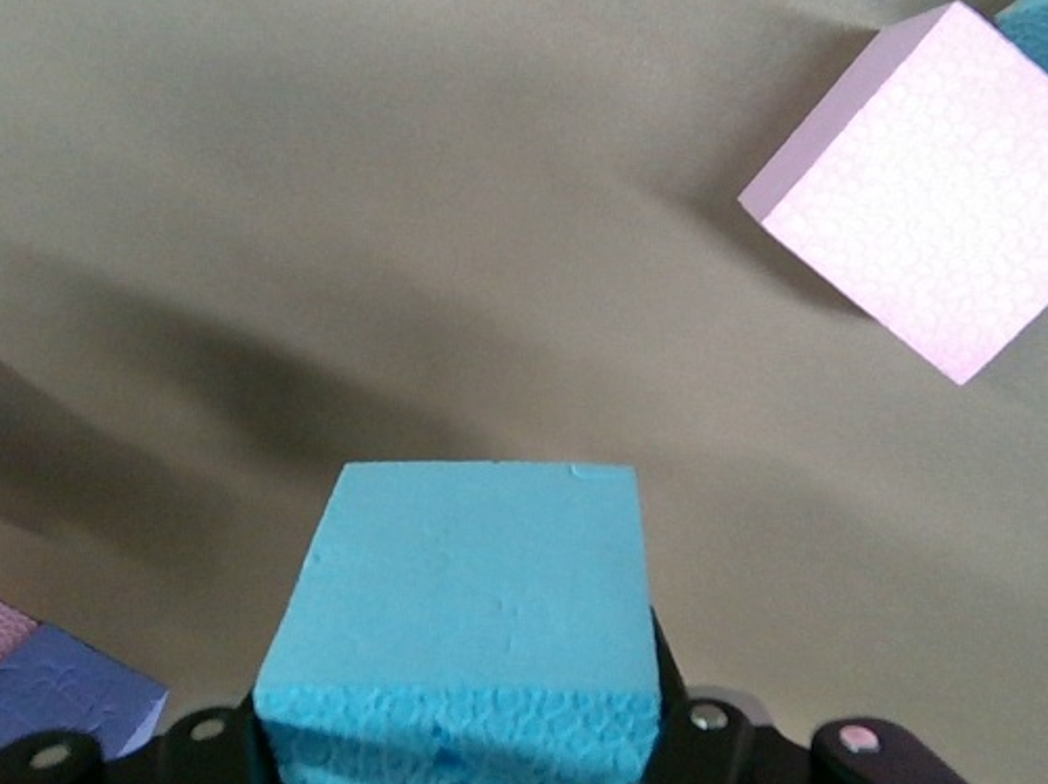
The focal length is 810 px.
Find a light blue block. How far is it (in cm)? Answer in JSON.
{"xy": [457, 688], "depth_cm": 11.1}
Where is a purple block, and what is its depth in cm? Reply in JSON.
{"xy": [53, 686], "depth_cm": 30.9}
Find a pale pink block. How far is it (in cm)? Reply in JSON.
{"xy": [950, 187], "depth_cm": 17.2}
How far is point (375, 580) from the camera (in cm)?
13.2
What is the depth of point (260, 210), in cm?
26.3
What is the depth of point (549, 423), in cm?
26.8
